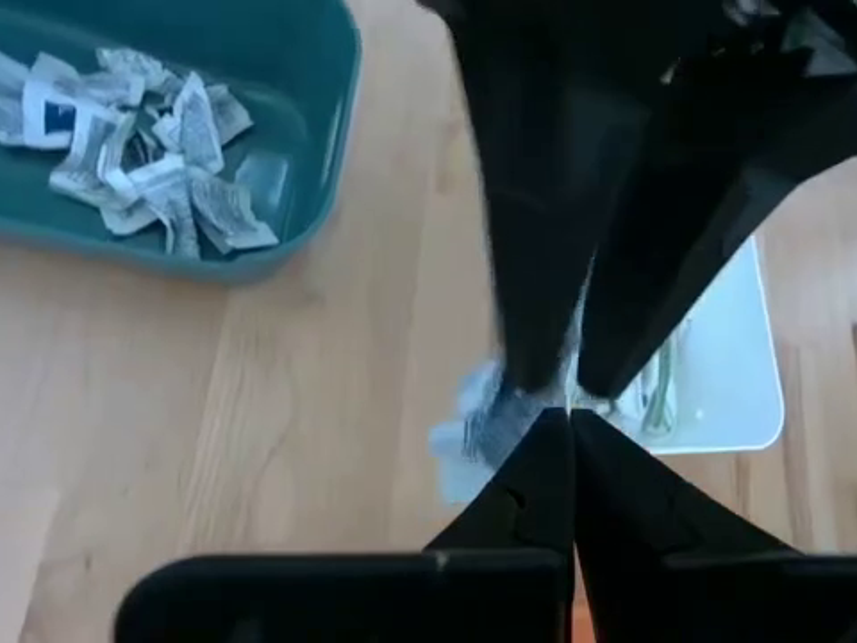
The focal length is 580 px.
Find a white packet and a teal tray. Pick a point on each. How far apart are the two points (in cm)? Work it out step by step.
White packet: at (234, 231), depth ≈ 28.1 cm
Teal tray: at (275, 47), depth ≈ 28.6 cm
Offset in the image plane ≈ 9.4 cm
Depth offset = 28.6 − 28.1 = 0.5 cm
Distance = √(offset in the image plane² + depth offset²) = √(9.4² + 0.5²) = 9.4 cm
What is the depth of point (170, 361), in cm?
26.4
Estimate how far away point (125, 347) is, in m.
0.258
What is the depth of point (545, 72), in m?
0.100
